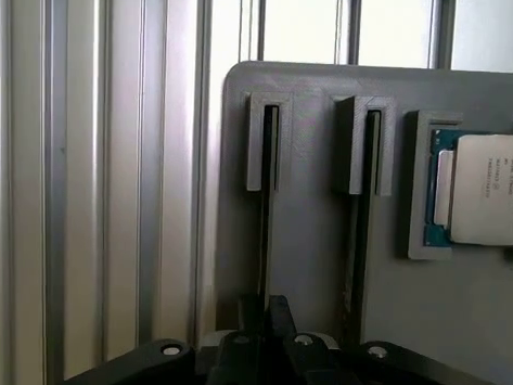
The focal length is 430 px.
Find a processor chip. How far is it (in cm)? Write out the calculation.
Pixel: (495, 183)
Opposite edges: (492, 246), (498, 134)
Span in the image = sqrt((498 - 492)^2 + (246 - 134)^2) = 112 px
Real span: about 4.2 cm
Distance from the camera = focal length * real span / span in the image = 430 * 4.2 / 112 = 16.1 cm
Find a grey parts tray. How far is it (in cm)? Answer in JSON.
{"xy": [490, 311], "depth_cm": 17.6}
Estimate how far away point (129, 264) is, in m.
0.181
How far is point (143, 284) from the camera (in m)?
0.183
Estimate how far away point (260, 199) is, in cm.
17.4
